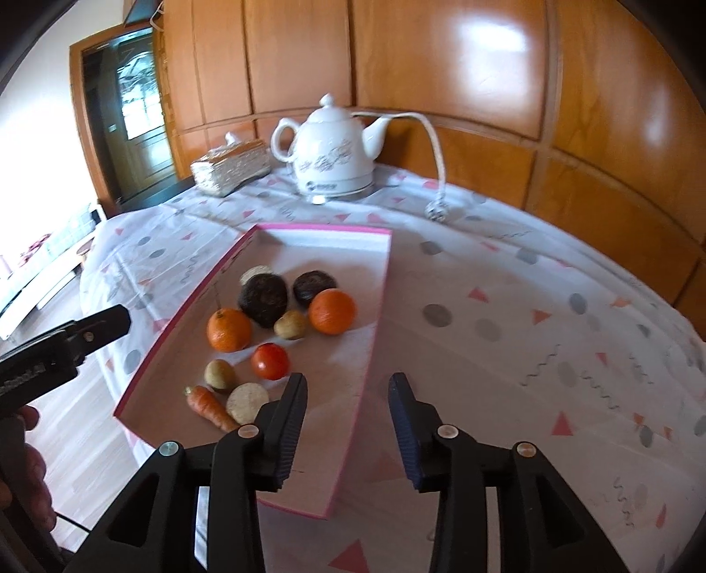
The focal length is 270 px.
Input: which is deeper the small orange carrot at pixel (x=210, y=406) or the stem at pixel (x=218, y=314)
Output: the stem
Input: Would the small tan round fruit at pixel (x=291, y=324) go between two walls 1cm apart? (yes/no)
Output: no
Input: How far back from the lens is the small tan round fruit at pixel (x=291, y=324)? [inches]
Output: 8.8in
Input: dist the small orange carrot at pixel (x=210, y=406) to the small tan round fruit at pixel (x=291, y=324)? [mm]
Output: 95mm
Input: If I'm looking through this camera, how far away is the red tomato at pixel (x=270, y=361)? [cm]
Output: 19.7cm
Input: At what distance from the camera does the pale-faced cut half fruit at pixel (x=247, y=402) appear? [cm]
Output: 17.0cm
